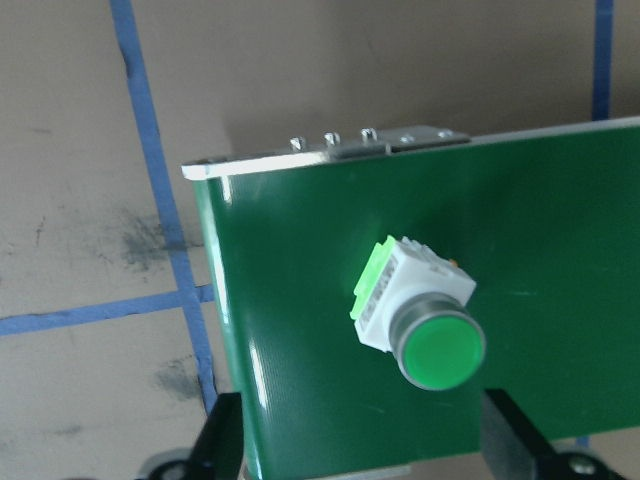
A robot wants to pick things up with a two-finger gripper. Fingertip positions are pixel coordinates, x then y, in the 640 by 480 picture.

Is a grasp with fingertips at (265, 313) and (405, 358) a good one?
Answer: No

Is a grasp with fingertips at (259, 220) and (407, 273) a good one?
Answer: No

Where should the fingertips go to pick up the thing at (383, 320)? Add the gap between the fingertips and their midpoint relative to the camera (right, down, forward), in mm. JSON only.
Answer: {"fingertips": [[377, 372], [465, 239]], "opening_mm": 78, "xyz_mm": [45, 34, 222]}

